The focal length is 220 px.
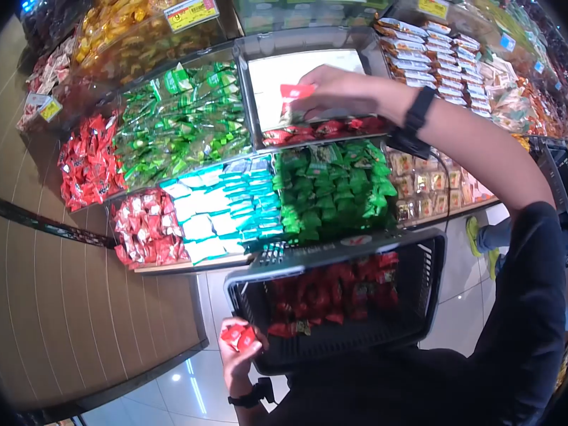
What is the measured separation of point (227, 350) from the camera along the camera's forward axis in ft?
1.208

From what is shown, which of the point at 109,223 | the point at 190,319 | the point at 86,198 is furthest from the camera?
the point at 190,319

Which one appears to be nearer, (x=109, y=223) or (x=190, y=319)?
(x=109, y=223)

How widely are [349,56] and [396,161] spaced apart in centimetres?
30.3

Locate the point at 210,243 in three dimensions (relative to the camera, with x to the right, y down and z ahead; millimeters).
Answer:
(-202, 85, 576)

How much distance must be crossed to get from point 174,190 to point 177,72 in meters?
0.305

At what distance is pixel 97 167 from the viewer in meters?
0.397

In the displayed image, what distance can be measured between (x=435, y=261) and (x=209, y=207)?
0.580m

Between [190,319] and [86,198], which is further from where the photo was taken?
[190,319]

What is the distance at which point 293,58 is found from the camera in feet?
1.383

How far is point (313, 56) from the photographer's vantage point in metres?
0.423

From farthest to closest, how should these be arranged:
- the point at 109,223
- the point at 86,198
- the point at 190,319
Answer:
the point at 190,319, the point at 109,223, the point at 86,198

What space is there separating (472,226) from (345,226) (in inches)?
52.03

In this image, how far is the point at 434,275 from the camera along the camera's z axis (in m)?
0.412

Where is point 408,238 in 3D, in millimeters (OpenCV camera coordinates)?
(256, 51, 397)

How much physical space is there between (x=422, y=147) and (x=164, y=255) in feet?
2.288

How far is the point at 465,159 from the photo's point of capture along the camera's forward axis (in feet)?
0.588

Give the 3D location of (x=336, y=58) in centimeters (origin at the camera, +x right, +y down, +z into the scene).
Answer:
(12.9, -37.2, 42.1)

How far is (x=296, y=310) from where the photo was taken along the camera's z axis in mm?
594

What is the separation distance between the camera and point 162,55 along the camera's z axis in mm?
316

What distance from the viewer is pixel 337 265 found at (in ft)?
1.979

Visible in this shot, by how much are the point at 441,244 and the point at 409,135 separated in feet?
0.935
